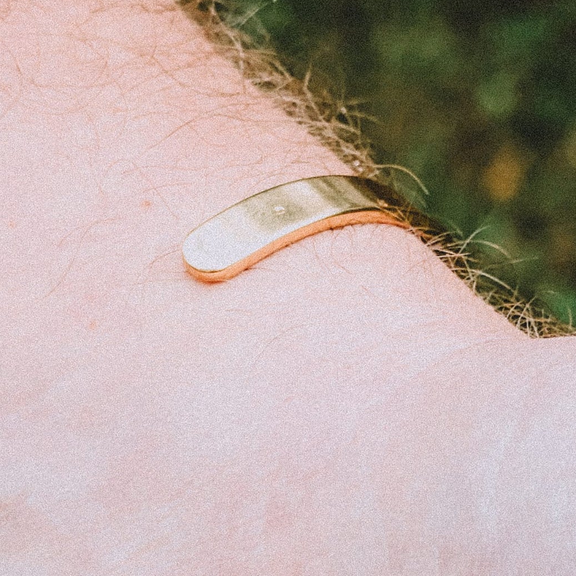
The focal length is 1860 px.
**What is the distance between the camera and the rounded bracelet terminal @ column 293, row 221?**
18.2 cm

